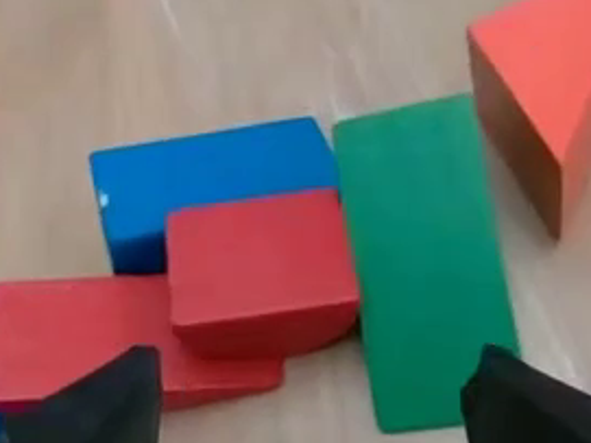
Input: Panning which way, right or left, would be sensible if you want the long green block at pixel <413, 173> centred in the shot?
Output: Right.
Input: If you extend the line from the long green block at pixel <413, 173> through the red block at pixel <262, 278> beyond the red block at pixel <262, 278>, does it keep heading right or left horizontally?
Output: Left.
